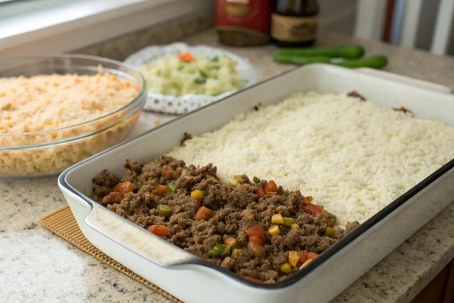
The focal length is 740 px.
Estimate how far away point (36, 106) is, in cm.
87.3
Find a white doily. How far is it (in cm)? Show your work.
Position in the image: (188, 99)
Opposite edges: (125, 62), (259, 73)
Apparent span = √((259 - 125)² + (73 - 62)²) = 134 px
Physical span ≈ 19.1 cm
Distance = focal length · physical span / apparent span = 740 · 19.1 / 134 = 105.5 cm
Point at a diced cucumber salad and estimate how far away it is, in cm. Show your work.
Position in the image: (191, 75)
Opposite edges: (142, 73), (243, 79)
Apparent span = √((243 - 142)² + (79 - 73)²) = 101 px
Physical span ≈ 14.1 cm
Distance = focal length · physical span / apparent span = 740 · 14.1 / 101 = 103.3 cm
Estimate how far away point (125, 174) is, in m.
0.81
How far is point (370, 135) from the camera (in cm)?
87.6
